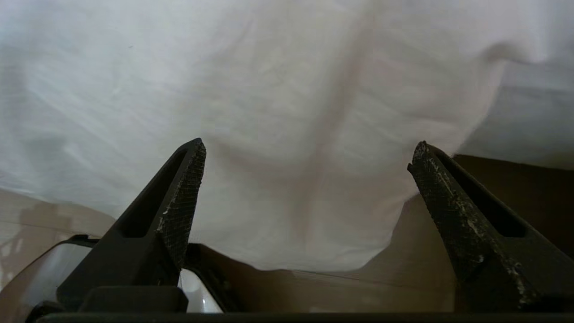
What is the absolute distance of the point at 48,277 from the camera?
484 mm
